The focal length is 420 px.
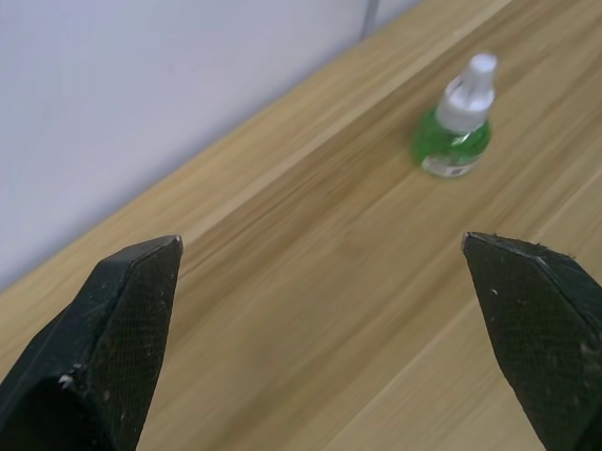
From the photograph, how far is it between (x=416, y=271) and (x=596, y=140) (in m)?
0.16

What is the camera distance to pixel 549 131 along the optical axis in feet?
0.96

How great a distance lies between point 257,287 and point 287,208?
58 millimetres

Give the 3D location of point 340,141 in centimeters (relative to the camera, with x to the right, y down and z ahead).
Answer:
(2.8, -6.1, 30.4)

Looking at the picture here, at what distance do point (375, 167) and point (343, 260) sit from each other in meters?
0.07

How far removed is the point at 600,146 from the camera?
28.4 centimetres

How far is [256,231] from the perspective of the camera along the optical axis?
278 mm

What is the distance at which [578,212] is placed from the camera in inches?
10.43

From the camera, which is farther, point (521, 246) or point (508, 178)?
point (508, 178)

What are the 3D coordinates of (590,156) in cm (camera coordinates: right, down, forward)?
(19.5, -4.7, 28.1)

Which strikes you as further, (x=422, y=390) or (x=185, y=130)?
(x=185, y=130)

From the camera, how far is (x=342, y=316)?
0.25m

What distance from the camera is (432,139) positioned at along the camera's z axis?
0.854 ft

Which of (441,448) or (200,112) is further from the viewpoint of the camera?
(200,112)

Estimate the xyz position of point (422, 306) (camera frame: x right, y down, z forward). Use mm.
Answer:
(71, 47, 248)

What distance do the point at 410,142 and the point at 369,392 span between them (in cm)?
16.9

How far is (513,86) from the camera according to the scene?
0.31 meters

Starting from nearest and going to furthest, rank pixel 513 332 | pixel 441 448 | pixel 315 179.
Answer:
pixel 513 332
pixel 441 448
pixel 315 179

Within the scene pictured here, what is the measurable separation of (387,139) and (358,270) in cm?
10.2

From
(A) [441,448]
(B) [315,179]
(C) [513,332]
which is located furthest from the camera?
(B) [315,179]

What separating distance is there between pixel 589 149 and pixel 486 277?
9.94 inches

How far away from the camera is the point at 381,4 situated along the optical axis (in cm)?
35.5

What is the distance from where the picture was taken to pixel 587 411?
63 millimetres
